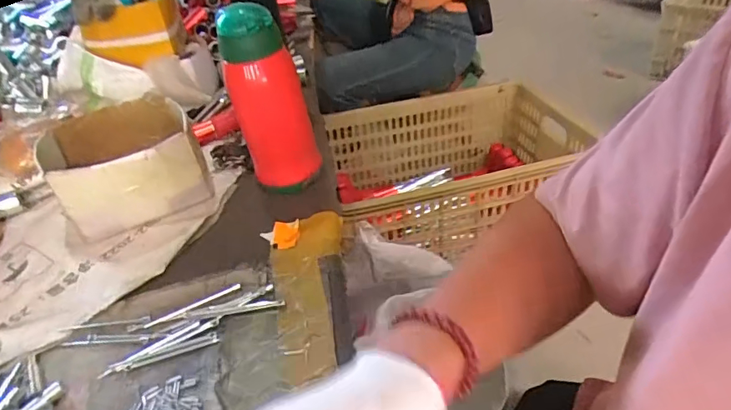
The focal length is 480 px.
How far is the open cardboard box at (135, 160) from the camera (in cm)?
59.6
